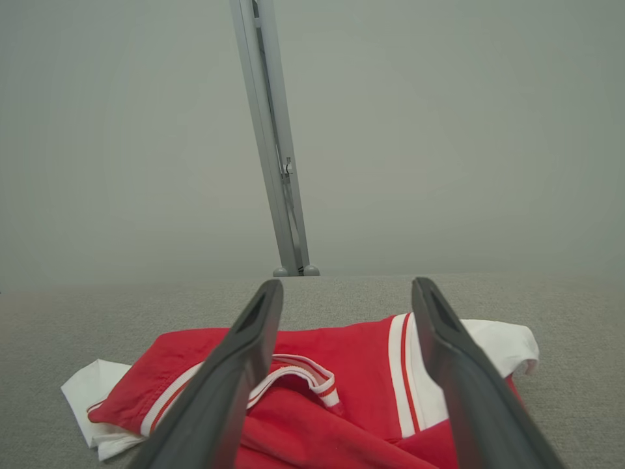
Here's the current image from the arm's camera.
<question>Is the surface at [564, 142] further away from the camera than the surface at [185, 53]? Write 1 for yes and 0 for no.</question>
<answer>0</answer>
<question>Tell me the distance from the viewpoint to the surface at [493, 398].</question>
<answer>5.8 centimetres</answer>
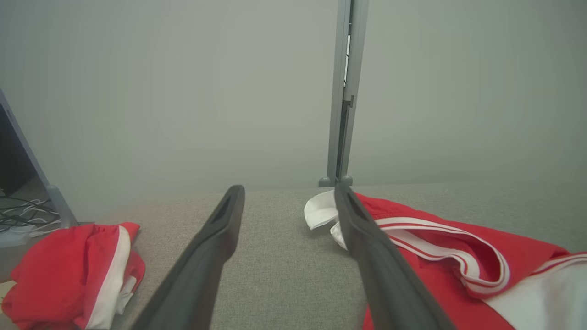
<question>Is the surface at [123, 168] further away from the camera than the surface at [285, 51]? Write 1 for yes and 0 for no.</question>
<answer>1</answer>
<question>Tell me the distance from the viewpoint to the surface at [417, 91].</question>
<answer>64.1 centimetres</answer>
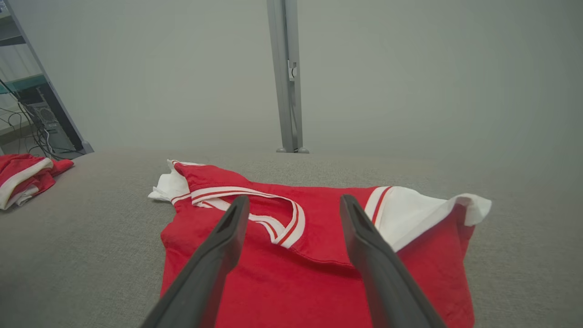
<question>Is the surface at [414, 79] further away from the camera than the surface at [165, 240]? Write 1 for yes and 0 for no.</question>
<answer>1</answer>
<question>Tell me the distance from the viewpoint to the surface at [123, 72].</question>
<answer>75.8 centimetres</answer>
